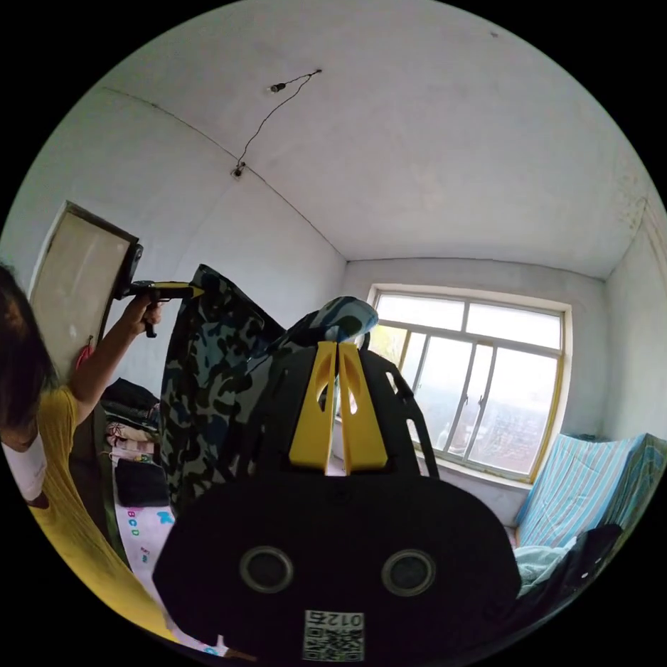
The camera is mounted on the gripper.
Prompt: What's the depth to the point at (468, 471)? A rough figure will do.
Response: 5 ft

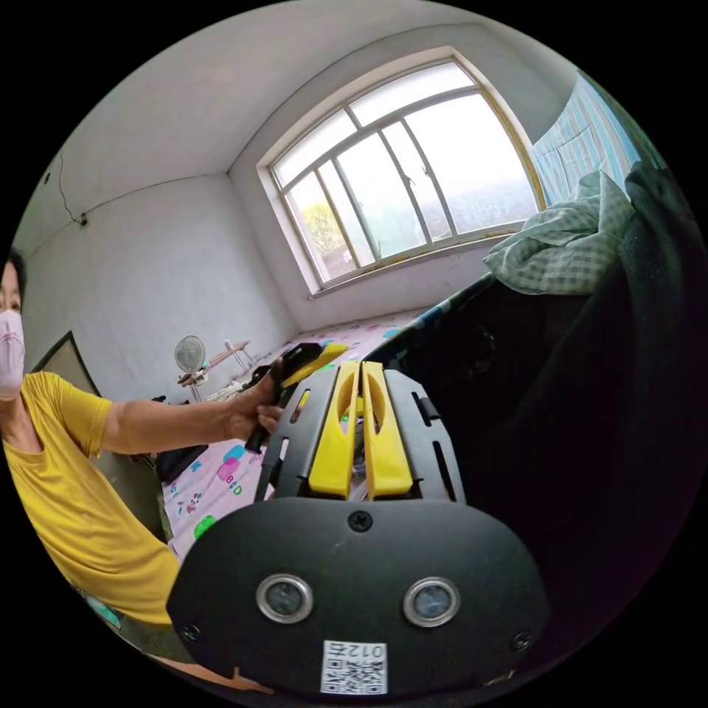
Prompt: What's the depth to the point at (448, 272)? A rough figure will do.
Response: 5 ft

